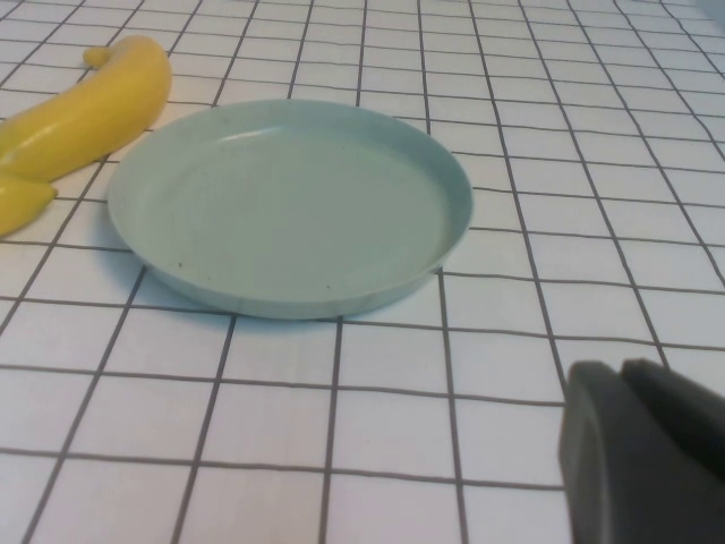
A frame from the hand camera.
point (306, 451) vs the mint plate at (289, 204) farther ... The mint plate at (289, 204).
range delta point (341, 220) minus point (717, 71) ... -18.3 cm.
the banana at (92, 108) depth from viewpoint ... 38.6 cm.
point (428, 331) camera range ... 31.8 cm.
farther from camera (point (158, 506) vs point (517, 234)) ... Point (517, 234).
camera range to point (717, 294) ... 35.2 cm.
